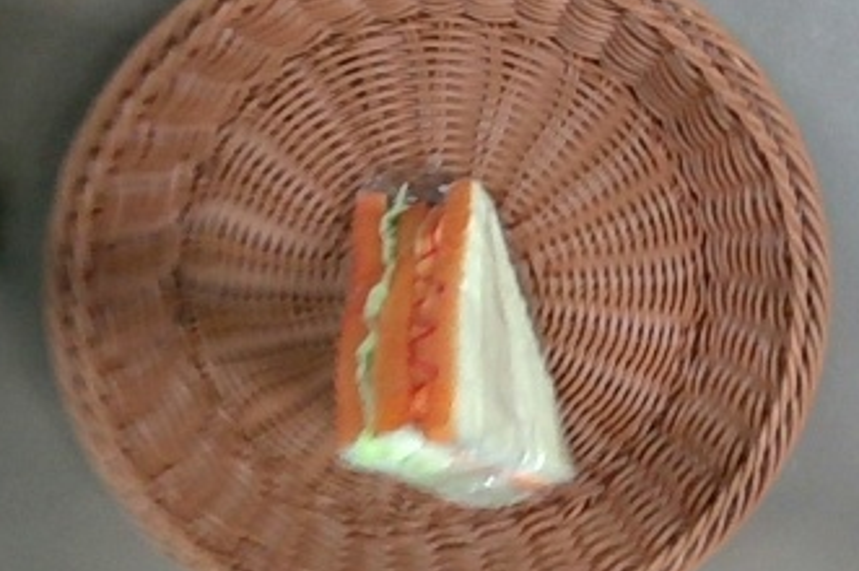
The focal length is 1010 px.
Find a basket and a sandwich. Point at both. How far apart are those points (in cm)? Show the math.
Basket: at (699, 253), depth ≈ 41.9 cm
Sandwich: at (439, 349), depth ≈ 32.3 cm
Difference across the image ≈ 10.7 cm
Depth difference = 41.9 - 32.3 = 9.6 cm
Total distance = √(difference across the image² + depth difference²) = √(10.7² + 9.6²) = 14.4 cm
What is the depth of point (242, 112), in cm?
39.6
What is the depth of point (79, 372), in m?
0.376
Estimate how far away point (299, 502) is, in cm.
42.8
